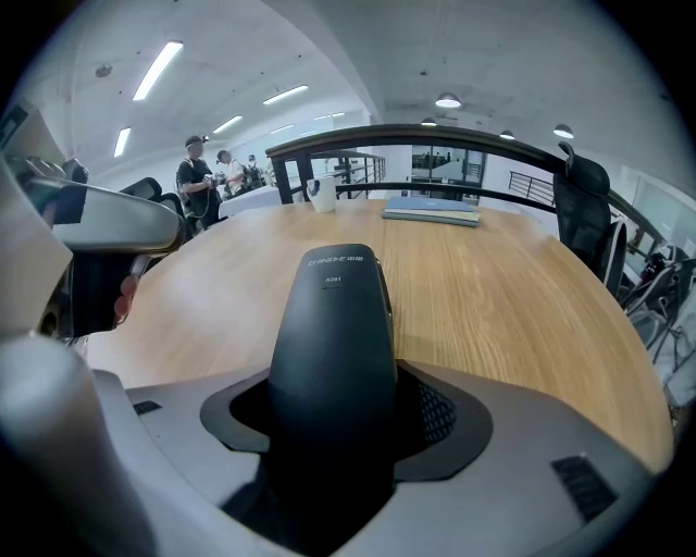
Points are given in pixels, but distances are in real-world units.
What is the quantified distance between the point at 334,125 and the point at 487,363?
523.7cm

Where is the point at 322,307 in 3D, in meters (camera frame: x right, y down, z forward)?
(-0.013, 0.016, 0.091)

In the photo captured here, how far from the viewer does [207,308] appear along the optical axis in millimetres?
183

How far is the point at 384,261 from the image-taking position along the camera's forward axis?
0.734 ft

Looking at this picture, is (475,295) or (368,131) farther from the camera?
(368,131)

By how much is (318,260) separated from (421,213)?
314mm

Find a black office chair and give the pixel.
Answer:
[583,208]

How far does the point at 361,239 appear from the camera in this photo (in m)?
0.285

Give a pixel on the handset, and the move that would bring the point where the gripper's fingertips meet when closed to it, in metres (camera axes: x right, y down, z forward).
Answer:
(331, 326), offset (-0.001, -0.028, -0.023)

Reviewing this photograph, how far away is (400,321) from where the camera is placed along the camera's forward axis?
0.145 meters

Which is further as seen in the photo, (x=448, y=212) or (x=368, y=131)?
(x=368, y=131)

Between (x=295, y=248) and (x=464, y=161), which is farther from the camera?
(x=464, y=161)

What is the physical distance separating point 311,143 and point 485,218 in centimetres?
69.5

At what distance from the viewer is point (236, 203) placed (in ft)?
4.542

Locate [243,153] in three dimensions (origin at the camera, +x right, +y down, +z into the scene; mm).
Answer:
(-3219, -3895, 3903)

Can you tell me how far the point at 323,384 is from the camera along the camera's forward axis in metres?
0.067

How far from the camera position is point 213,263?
286mm

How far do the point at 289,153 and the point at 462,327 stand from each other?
86.6 centimetres

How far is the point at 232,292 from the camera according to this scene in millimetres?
205
